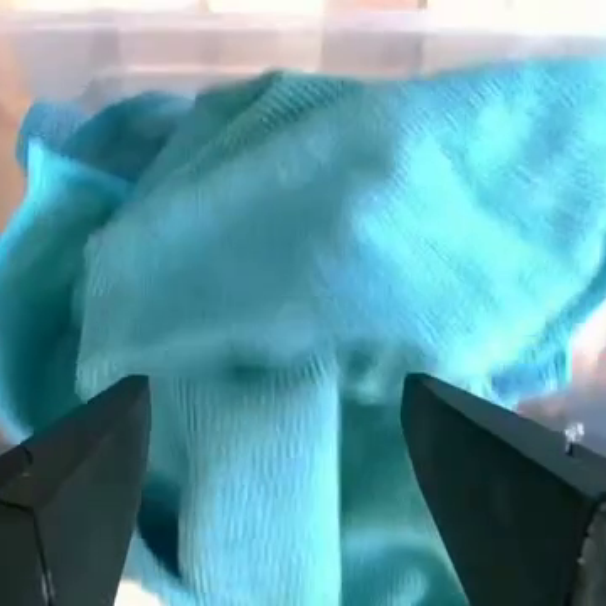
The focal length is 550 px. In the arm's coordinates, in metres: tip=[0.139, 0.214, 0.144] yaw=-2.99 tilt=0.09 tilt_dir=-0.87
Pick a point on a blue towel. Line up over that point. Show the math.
Blue towel: pixel (287, 241)
Going straight down, the gripper lands at: (281, 358)
Offset right in the picture ≈ 0.001 m
Offset up in the picture ≈ 0.026 m
Picture right, in the arm's axes = (cos(yaw), sin(yaw)) = (cos(-2.99), sin(-2.99)) = (-0.989, -0.151)
Picture up, in the arm's axes = (-sin(yaw), cos(yaw)) = (0.151, -0.989)
Move = offset right × picture right + offset up × picture up = 0.001 × (-0.989, -0.151) + 0.026 × (0.151, -0.989) = (0.003, -0.026) m
Target = tip + move = (0.139, 0.214) + (0.003, -0.026) = (0.142, 0.188) m
Distance to move = √(0.003² + (-0.026)²) = 0.026 m
Lined up already (within 0.02 m)? 0.026 ≥ 0.02, so no
